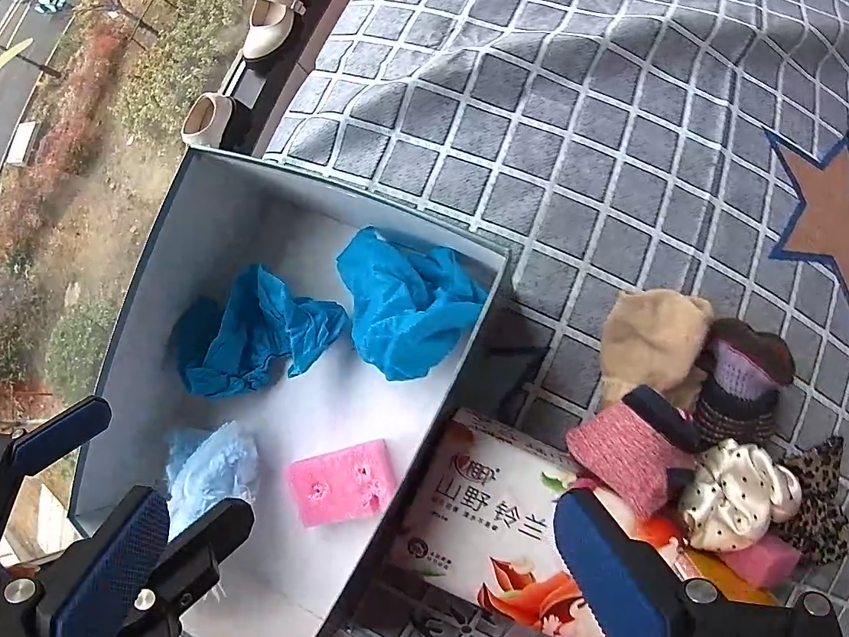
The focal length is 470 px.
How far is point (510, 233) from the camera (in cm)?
28.8
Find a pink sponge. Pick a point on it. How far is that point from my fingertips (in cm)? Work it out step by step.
Where the fingertips would meet: at (364, 485), depth ≈ 12.9 cm
Pink sponge: at (349, 482), depth ≈ 29.3 cm
Forward = object depth - fingertip depth = 29.3 - 12.9 = 16.4 cm
Right of the fingertips ≈ -0.9 cm
Down from the fingertips ≈ 4.5 cm
Straight-line distance = sqrt(forward^2 + right^2 + down^2) = sqrt(16.4^2 + (-0.9)^2 + 4.5^2) = 17.0 cm
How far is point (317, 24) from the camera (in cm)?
79.2
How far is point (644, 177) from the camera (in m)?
0.257
